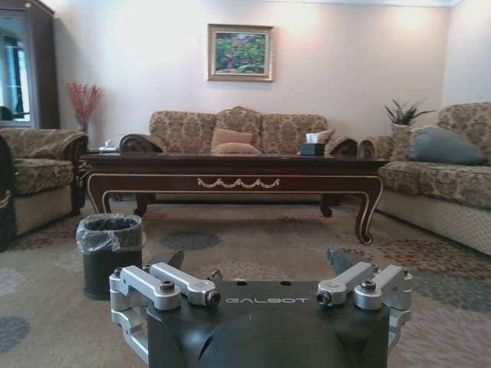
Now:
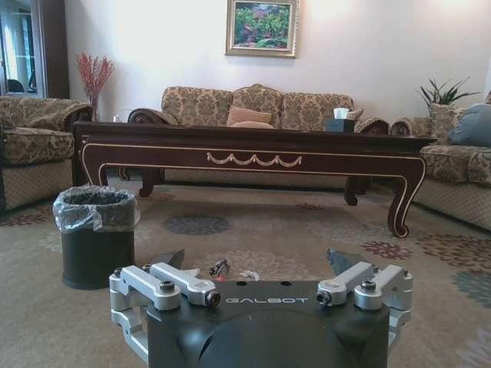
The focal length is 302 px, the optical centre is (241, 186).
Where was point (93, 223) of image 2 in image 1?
[112, 245]
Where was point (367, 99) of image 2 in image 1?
[339, 117]
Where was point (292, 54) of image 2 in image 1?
[269, 78]
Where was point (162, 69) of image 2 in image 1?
[148, 94]
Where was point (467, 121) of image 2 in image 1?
[419, 141]
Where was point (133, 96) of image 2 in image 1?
[121, 120]
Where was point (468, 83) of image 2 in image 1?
[425, 102]
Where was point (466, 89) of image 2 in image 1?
[424, 108]
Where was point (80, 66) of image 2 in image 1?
[70, 94]
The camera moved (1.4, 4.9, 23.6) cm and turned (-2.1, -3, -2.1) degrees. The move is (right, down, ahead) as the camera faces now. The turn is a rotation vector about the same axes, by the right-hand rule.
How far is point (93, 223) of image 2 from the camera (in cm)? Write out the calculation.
Match in image 1: (112, 245)
Lens distortion: small
Without the rotation = (112, 245) rotated by (2.1, 3, 2.1) degrees = (129, 228)
Disparity in x = 129 - 93 = 36 px
Pixels from centre = 129 - 241 = -112 px
Depth = (focal length * move right - pixels from centre * move ahead) / disparity = (302 * 1.4 - (-112) * 23.6) / 36 = (422.8 - (-2643.2)) / 36 = 3066 / 36 = 85.2 cm
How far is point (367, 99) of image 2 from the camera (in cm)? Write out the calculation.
Match in image 1: (339, 117)
Lens distortion: small
Without the rotation = (339, 117) rotated by (2.1, 3, 2.1) degrees = (361, 108)
Disparity in y = 108 - 99 = 9 px, too small to triangulate
Depth by eye: about 341.4 cm
